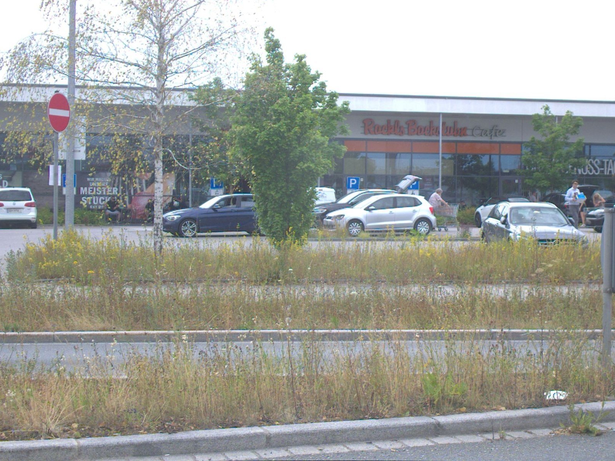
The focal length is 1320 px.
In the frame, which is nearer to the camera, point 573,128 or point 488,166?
point 573,128

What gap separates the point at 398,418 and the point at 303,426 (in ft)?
1.98

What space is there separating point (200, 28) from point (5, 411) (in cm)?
1364

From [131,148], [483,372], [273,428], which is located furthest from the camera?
[131,148]

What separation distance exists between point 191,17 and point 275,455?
1631 centimetres

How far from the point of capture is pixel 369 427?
7.58 m

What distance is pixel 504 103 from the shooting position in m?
67.0

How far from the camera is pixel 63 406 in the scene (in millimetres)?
7768

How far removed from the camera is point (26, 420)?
7418 millimetres

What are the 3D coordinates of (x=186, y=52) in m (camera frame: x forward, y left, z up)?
(20.29, 1.87, 2.73)

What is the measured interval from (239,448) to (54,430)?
3.52 feet

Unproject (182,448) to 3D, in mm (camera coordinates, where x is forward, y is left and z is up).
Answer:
(7058, 672, -1157)

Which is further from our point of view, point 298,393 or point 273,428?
point 298,393

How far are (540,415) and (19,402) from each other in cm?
311

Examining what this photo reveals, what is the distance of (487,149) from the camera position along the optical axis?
7158 centimetres

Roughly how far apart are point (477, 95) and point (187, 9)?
47.5 m

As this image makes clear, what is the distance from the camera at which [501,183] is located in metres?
76.4

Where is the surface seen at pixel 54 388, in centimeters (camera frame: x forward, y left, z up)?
(850, 163, -101)

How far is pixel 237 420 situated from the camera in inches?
300

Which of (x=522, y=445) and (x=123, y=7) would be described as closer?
(x=522, y=445)

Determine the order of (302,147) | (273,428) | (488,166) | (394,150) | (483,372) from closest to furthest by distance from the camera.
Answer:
(273,428)
(483,372)
(302,147)
(394,150)
(488,166)

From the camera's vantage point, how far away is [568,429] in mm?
8011

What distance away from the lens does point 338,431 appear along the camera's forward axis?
7573mm
